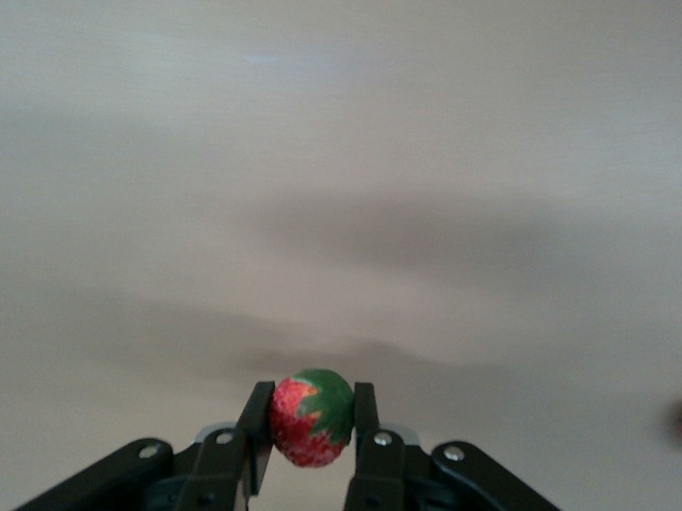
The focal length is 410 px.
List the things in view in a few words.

Strawberry, black gripper, dark blurry spot at right edge

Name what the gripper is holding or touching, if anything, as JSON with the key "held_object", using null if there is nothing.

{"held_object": "strawberry"}

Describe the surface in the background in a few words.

Plain, pale grey surface with soft shadows

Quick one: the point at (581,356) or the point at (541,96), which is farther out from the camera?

point at (581,356)

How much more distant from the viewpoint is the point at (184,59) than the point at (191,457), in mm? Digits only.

48

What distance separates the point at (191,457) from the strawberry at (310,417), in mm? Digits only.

38

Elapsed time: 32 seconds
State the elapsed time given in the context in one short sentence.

The elapsed time is 32 seconds.

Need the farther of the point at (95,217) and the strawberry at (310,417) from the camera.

point at (95,217)

